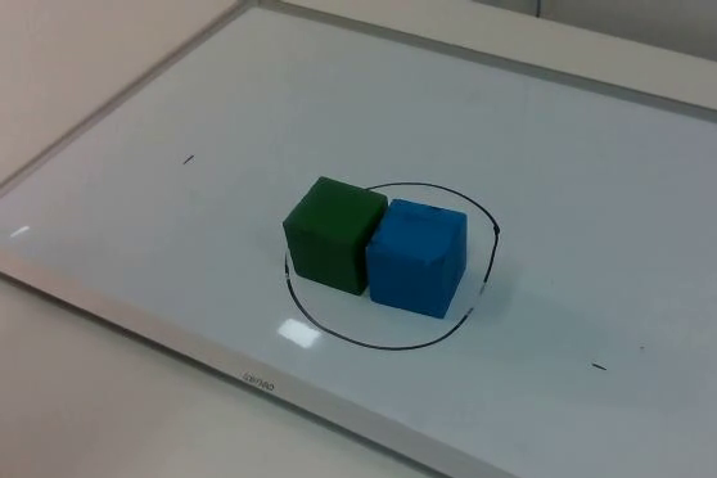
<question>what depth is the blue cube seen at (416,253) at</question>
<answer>approximately 463 mm</answer>
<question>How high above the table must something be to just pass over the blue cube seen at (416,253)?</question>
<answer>approximately 57 mm</answer>
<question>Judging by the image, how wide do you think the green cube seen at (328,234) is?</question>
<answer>approximately 55 mm</answer>
